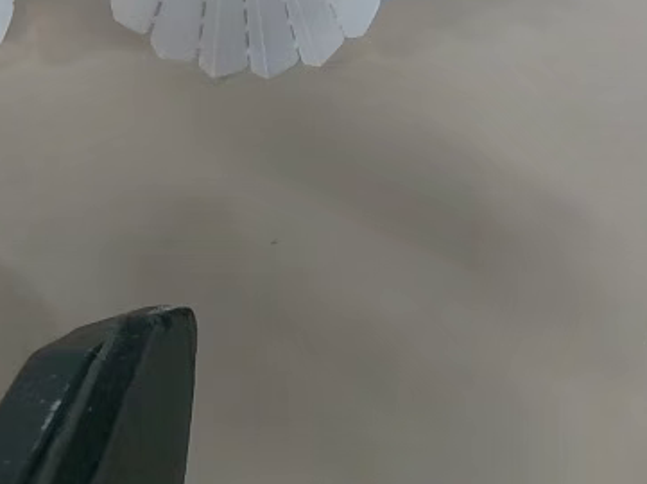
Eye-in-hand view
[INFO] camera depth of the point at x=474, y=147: 5.8 in
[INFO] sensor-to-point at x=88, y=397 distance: 2.6 in
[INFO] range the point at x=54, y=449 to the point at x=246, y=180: 3.4 in
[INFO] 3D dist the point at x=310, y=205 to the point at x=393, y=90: 1.3 in
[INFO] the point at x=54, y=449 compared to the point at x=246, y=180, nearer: The point at x=54, y=449
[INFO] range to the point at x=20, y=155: 5.4 in
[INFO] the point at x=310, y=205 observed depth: 5.5 in
